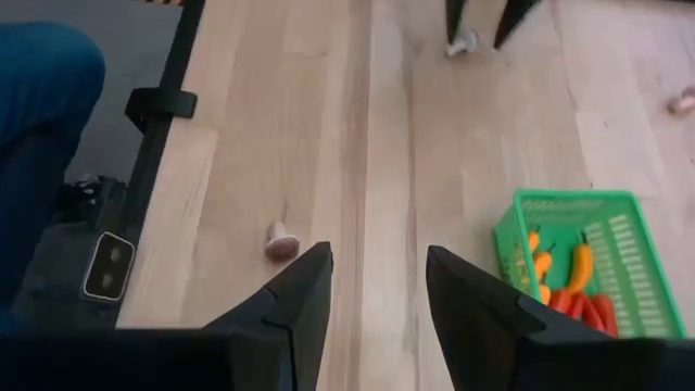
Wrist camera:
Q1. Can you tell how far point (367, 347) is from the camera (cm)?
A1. About 27.5 centimetres

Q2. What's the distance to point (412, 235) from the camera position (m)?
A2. About 0.314 metres

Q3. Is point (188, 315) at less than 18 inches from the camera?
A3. Yes

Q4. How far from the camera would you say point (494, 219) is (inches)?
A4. About 13.0 inches

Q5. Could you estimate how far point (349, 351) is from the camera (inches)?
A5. About 10.7 inches

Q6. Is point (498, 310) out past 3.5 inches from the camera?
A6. No

